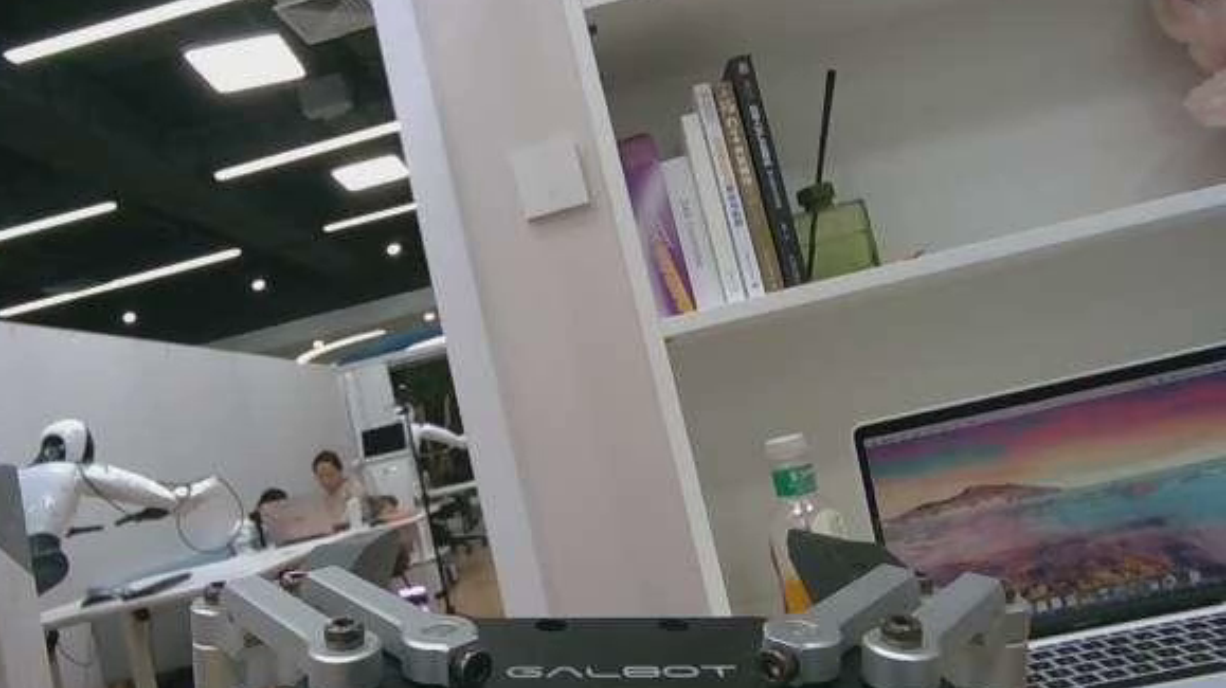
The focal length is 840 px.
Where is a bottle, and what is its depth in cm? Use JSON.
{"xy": [799, 511], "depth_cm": 81.1}
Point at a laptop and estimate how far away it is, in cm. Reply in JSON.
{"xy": [1078, 490], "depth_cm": 65.3}
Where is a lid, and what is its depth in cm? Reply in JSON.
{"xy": [790, 447], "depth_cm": 81.7}
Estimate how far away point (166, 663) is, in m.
4.273
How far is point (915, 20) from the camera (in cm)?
104.6
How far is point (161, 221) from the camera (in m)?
6.872
